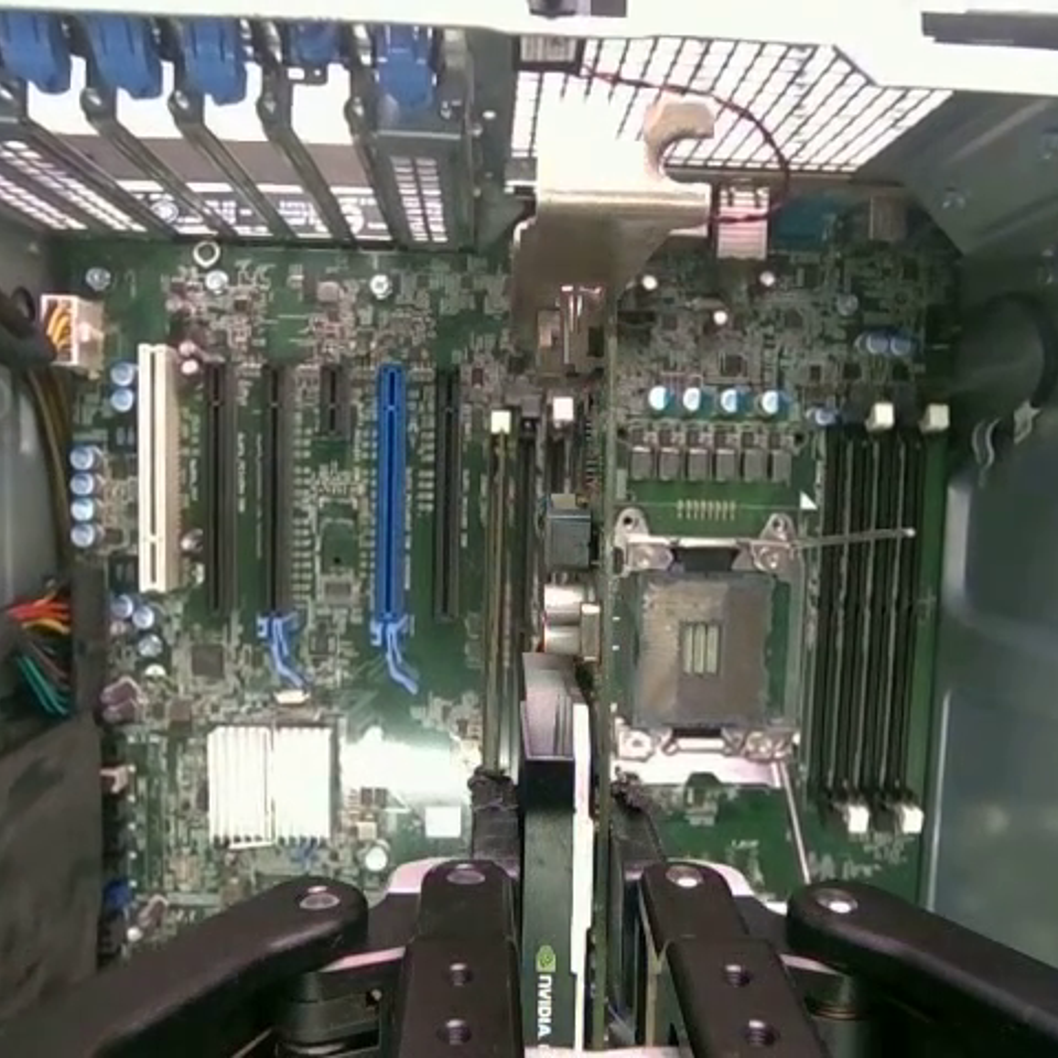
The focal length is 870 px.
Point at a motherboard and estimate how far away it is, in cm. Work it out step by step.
Position in the image: (296, 430)
Edges: (112, 594), (933, 553)
Span in the image = √((933 - 112)² + (594 - 553)²) = 822 px
Real span ≈ 30.3 cm
Depth = focal length × real span / span in the image = 870 × 30.3 / 822 = 32.1 cm
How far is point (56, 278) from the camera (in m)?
0.305
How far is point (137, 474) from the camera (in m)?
0.312
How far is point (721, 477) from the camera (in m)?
0.315
